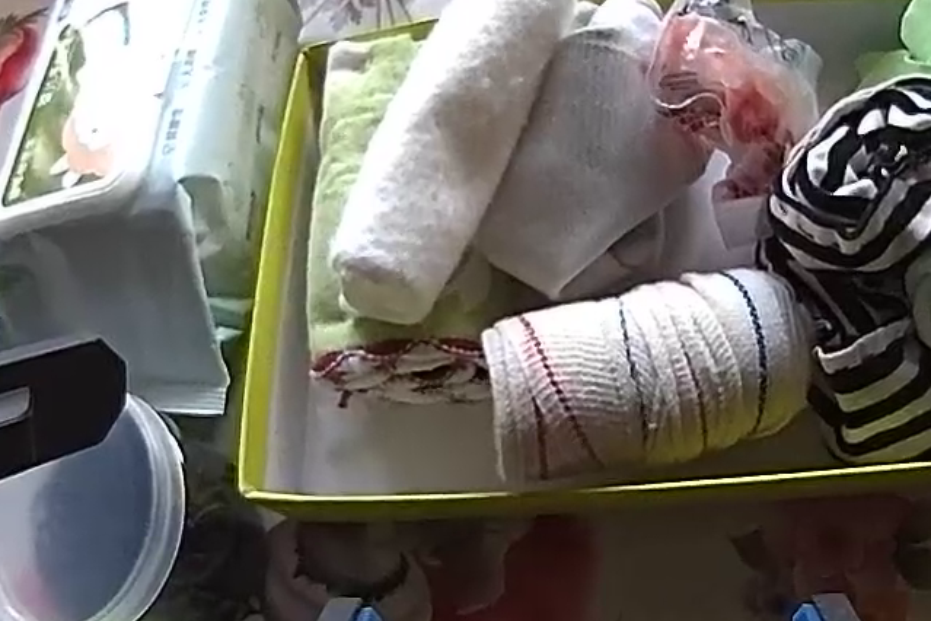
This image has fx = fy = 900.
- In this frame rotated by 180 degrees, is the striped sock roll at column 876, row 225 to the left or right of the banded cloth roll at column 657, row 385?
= left
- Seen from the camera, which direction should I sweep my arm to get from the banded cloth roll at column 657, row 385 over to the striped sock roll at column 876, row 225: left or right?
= right
